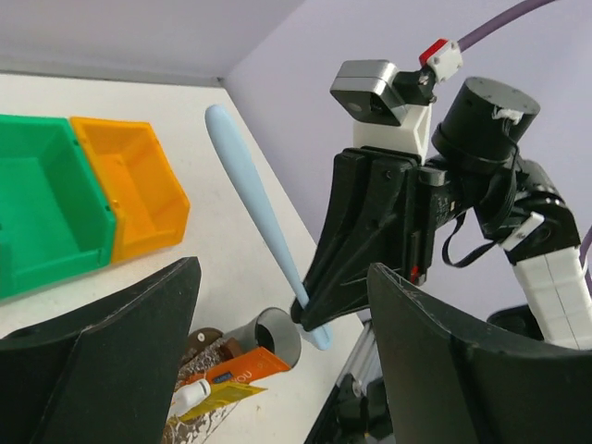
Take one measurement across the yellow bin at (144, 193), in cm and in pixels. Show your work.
True size ~ 18.0 cm
Edge pixels: (117, 121), (155, 249)
Apparent size = sqrt((155 - 117)**2 + (249 - 121)**2) = 134 px
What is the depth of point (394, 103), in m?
0.224
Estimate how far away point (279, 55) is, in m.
0.864
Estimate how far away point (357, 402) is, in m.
0.673
